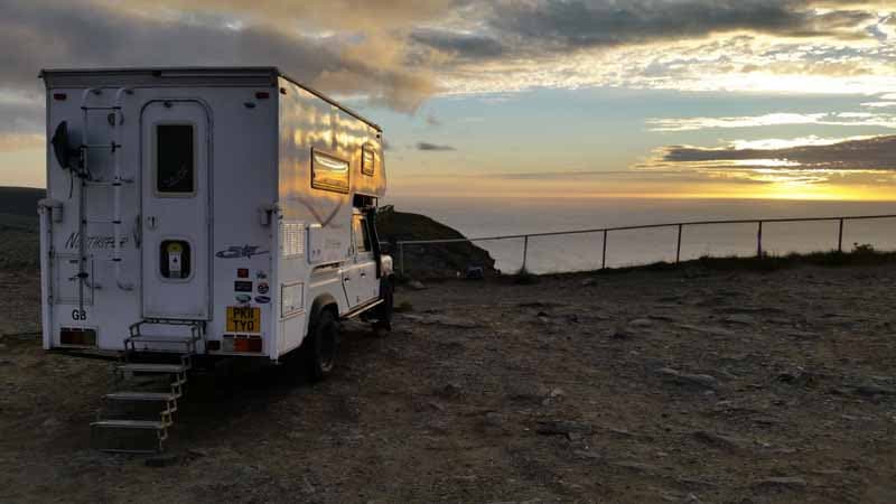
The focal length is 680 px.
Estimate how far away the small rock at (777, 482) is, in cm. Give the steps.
Edge pixels: (754, 482), (807, 482)
Physical span ≈ 41.3 cm
Span in pixels = 807 - 754 = 53 px
Depth = focal length × physical span / span in pixels = 680 × 41.3 / 53 = 529.9 cm
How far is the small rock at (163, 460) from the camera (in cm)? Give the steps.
Edge pixels: (144, 463), (181, 457)
Physical span ≈ 33.0 cm
Span in pixels = √((181 - 144)² + (463 - 457)²) = 37 px
Depth = focal length × physical span / span in pixels = 680 × 33.0 / 37 = 606.5 cm
